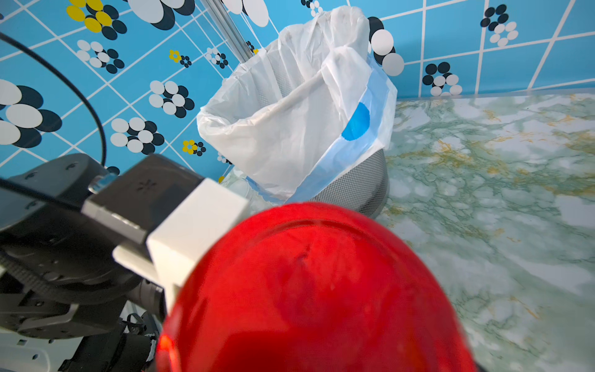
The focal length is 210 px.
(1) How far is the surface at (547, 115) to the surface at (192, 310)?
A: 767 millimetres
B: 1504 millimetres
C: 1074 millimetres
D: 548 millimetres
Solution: D
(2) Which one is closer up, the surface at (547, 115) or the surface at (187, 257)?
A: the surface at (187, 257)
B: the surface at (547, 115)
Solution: A
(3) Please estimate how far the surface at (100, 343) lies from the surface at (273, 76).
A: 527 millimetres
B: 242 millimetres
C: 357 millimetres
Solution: A
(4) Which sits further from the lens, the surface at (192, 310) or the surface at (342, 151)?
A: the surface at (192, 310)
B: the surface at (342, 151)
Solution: B
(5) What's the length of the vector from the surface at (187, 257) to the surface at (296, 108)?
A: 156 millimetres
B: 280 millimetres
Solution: A
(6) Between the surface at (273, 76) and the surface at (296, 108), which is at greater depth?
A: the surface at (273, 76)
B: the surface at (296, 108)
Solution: A
